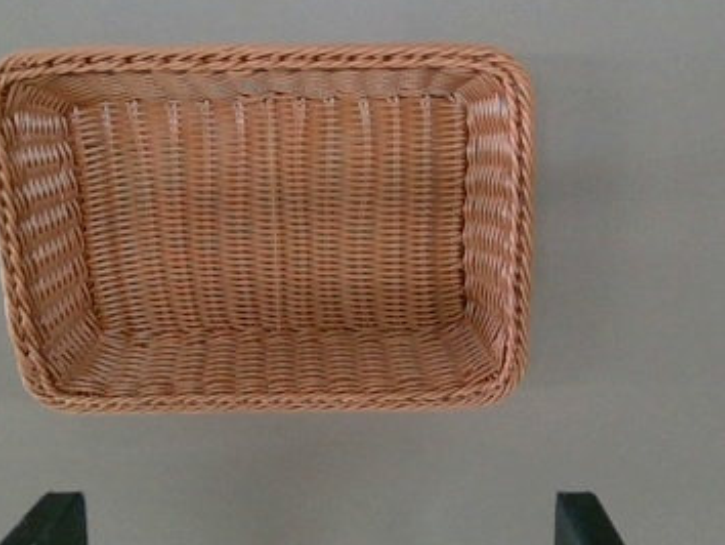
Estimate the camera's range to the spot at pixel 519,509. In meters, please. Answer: roughly 0.643 meters
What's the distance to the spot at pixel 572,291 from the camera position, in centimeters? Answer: roughly 58.5 centimeters
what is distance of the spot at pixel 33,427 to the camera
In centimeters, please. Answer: roughly 61.7 centimeters
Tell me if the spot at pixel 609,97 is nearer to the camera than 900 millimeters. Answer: yes
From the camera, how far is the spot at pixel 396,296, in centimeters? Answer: roughly 58.0 centimeters
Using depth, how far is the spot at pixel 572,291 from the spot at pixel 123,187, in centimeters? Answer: roughly 33.1 centimeters
